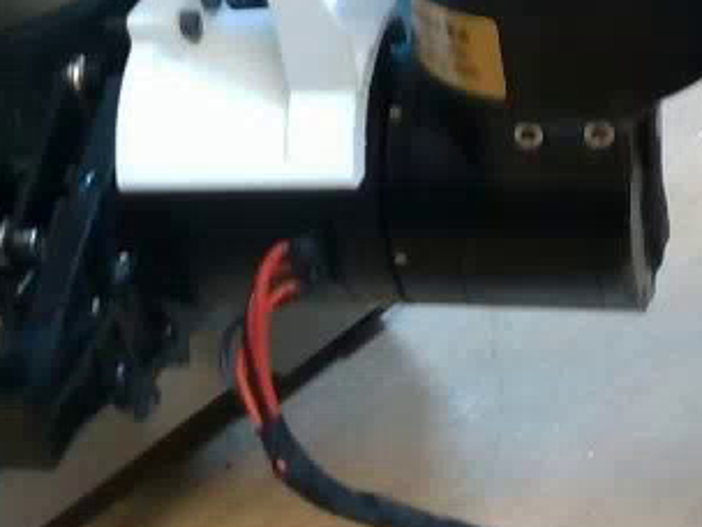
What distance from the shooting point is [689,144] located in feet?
1.90

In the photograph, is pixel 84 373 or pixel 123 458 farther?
pixel 123 458

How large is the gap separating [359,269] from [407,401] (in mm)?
194

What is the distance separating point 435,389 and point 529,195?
21.5 cm

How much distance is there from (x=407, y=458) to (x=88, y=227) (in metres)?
0.20

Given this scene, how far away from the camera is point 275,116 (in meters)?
0.26

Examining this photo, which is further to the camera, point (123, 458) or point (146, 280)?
point (123, 458)

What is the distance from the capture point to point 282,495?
1.392 feet

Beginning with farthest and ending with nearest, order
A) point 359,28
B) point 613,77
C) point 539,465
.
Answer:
point 539,465 → point 359,28 → point 613,77

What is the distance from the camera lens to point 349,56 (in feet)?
0.82

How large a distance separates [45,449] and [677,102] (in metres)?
0.41

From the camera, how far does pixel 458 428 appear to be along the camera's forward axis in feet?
1.48

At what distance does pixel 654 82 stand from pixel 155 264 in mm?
106

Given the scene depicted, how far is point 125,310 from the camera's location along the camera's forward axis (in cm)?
27.1

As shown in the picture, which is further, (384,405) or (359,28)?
(384,405)

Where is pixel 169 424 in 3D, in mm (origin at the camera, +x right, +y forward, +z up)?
(-53, 405, -47)

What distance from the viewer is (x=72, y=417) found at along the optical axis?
0.25m

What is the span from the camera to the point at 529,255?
26.0 cm

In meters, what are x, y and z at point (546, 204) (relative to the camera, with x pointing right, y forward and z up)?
(0.035, 0.255, 0.011)

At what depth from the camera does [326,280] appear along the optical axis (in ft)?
0.90

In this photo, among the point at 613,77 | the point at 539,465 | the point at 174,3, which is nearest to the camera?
the point at 613,77

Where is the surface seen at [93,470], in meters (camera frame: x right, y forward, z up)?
(-0.072, 0.387, -0.058)
